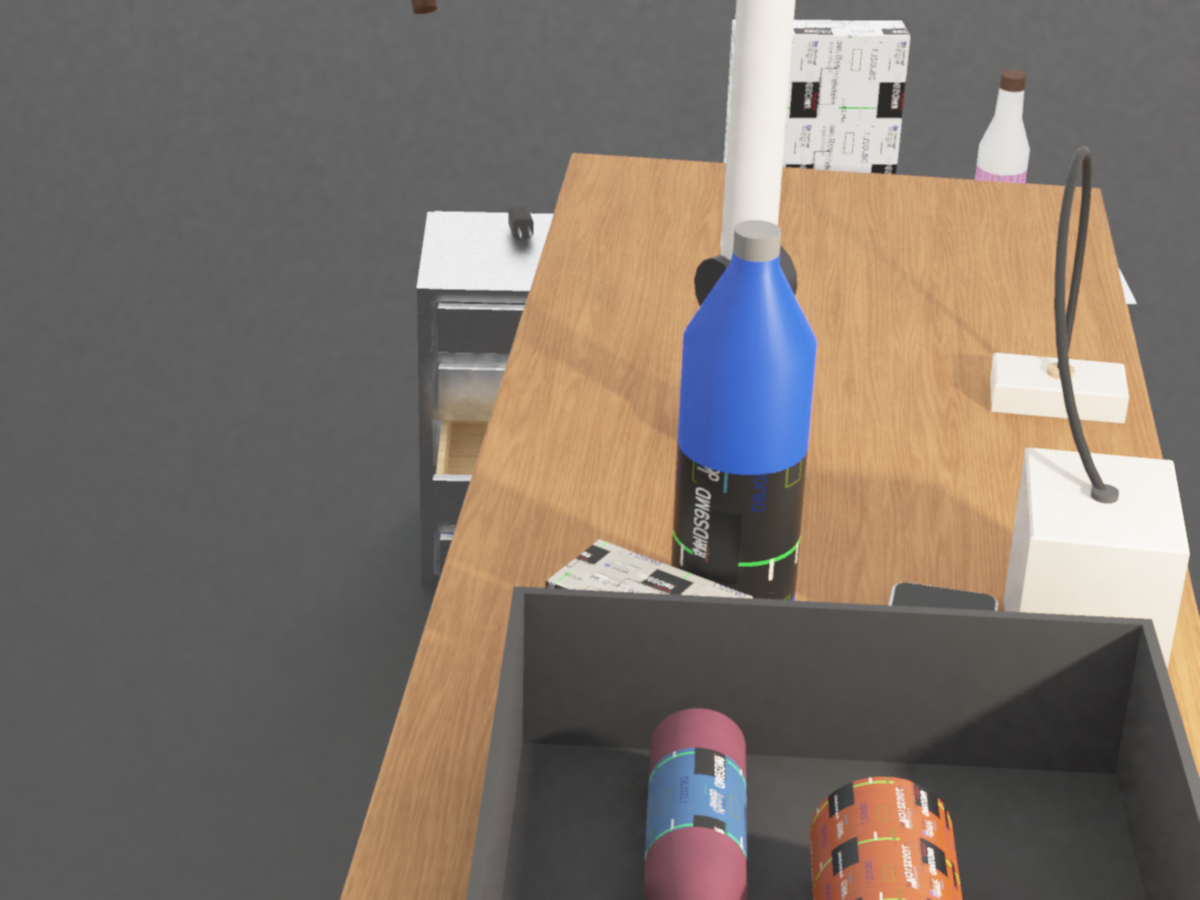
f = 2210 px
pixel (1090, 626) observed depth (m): 1.37
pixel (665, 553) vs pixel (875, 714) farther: pixel (665, 553)
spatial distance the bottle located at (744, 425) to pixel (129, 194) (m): 2.61
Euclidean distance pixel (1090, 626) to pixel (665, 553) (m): 0.38
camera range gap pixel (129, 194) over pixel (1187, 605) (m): 2.23
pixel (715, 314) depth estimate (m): 1.42
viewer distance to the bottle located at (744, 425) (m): 1.43
